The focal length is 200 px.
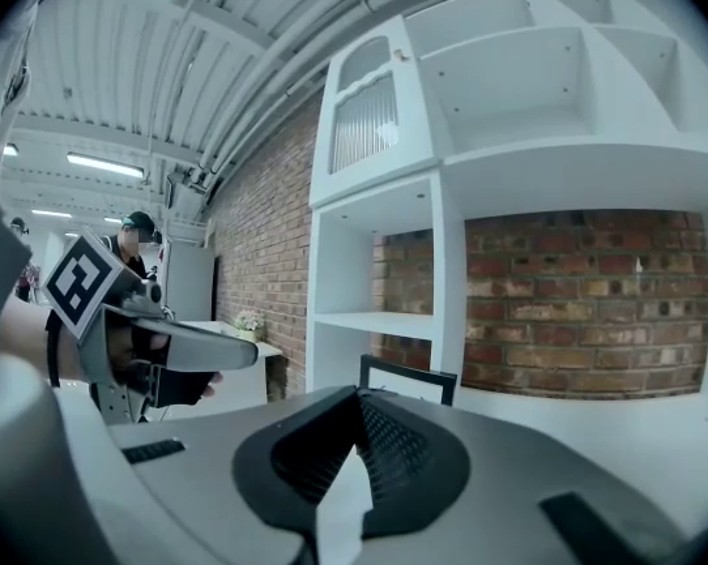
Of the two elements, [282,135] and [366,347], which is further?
[282,135]

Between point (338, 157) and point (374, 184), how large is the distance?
147 mm

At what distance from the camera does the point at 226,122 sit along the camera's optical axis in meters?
1.282

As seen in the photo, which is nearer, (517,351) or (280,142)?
(517,351)

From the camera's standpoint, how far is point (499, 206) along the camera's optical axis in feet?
1.233

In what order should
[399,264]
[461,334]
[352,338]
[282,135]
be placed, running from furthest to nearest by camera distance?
[282,135]
[399,264]
[352,338]
[461,334]

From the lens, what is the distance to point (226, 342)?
12.5 cm

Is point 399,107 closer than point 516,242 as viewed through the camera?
Yes

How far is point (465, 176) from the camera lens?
29.4cm

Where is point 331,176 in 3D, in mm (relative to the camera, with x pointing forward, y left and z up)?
(407, 50, 235)

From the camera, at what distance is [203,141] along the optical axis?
1.859 meters

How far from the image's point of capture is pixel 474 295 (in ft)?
1.620

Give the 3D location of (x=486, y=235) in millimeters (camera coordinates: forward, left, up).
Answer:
(482, -368, 131)

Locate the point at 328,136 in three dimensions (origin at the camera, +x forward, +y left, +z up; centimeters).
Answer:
(43.2, 6.4, 37.0)

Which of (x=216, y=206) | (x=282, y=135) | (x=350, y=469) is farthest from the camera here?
(x=216, y=206)

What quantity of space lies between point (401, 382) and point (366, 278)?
330mm

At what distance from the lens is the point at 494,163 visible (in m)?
0.248

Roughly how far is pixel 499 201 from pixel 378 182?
0.271 meters

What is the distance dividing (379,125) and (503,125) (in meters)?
0.382

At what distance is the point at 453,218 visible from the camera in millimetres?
336

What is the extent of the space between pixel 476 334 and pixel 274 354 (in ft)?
3.149

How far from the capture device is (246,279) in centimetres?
144.1

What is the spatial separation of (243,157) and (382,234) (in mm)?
2214
